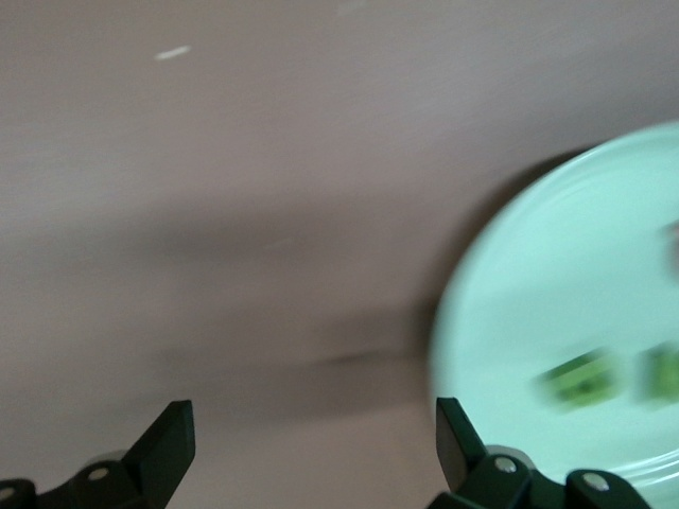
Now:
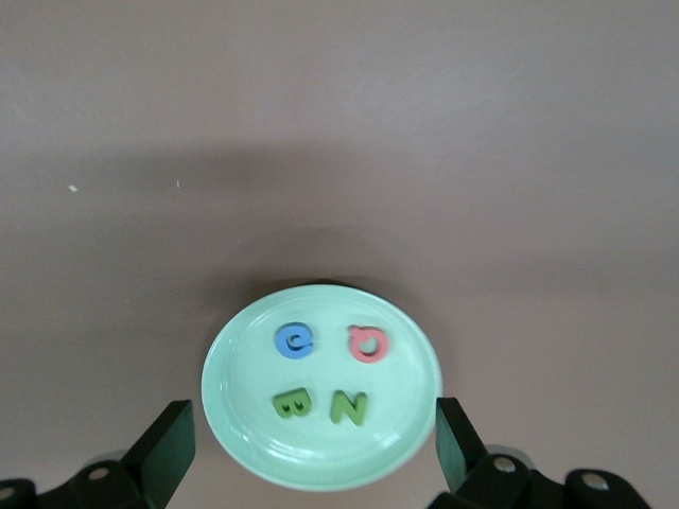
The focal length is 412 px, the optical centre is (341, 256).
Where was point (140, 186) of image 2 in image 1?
[273, 31]
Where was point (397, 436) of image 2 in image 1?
out of view
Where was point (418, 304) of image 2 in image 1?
out of view
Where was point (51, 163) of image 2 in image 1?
[119, 19]
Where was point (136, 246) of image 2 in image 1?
[274, 146]
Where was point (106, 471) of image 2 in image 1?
on the gripper
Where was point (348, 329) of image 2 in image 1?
[666, 231]
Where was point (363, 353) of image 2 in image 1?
out of view
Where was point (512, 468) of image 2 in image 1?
on the gripper
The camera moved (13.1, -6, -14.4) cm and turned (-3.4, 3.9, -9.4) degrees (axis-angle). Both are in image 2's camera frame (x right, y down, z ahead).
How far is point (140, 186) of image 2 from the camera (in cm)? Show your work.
In image 1: (273, 31)
Lens distortion: small
Corrected for the turn = (273, 31) rotated by (3.4, -3.9, 9.4) degrees = (283, -15)
Disparity in y = -15 − 186 = -201 px
Pixels from centre = -15 − 256 = -271 px
Depth = (focal length × move down − pixels from centre × move ahead) ÷ disparity = (412 × (-6) − (-271) × (-14.4)) ÷ (-201) = (-2472 − 3902.4) ÷ (-201) = -6374.4 ÷ (-201) = 31.7 cm
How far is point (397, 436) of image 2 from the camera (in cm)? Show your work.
In image 1: out of view, so can't triangulate
Depth by eye ≈ 36.5 cm
